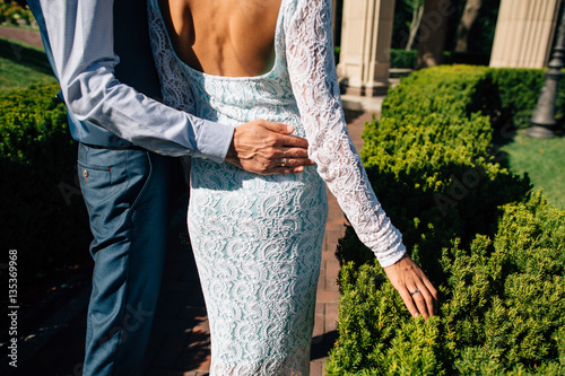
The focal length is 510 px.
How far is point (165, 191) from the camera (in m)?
1.386
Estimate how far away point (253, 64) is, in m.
1.184
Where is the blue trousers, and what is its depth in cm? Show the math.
Location: (128, 248)
Opposite edges: (116, 375), (137, 149)
Apparent size = sqrt((137 - 116)^2 + (375 - 149)^2) = 227 px
Real size: about 59.5 cm
Distance from the camera = focal length * real size / apparent size = 510 * 59.5 / 227 = 133.7 cm
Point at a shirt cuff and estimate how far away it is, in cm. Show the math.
Location: (214, 140)
Opposite edges: (209, 158), (219, 123)
Apparent size = sqrt((219 - 209)^2 + (158 - 123)^2) = 36 px
Real size: about 8.5 cm
Distance from the camera = focal length * real size / apparent size = 510 * 8.5 / 36 = 120.4 cm
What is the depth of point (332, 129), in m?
1.138
